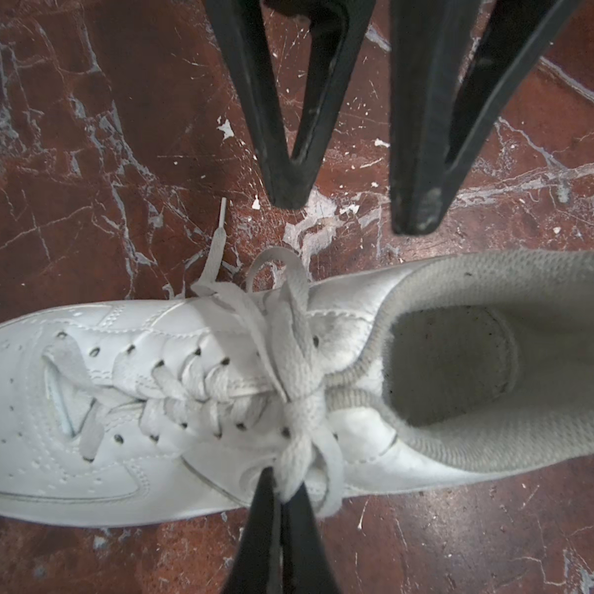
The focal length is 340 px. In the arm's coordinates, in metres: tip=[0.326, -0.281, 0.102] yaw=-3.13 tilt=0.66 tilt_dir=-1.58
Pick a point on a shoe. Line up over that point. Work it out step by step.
Shoe: pixel (91, 419)
Where the gripper would land: (276, 429)
Gap right in the picture ≈ -0.066 m
Gap up in the picture ≈ 0.015 m
Picture right, in the arm's axes = (cos(yaw), sin(yaw)) = (cos(-3.13), sin(-3.13)) = (-1.000, -0.012)
Picture up, in the arm's axes = (-sin(yaw), cos(yaw)) = (0.012, -1.000)
Move = gap right × picture right + gap up × picture up = -0.066 × (-1.000, -0.012) + 0.015 × (0.012, -1.000) = (0.066, -0.014) m
New position = tip + move = (0.326, -0.281) + (0.066, -0.014) = (0.392, -0.295) m
Distance to move = √(0.066² + (-0.014)²) = 0.067 m
Already lined up (within 0.02 m)? 0.067 ≥ 0.02, so no
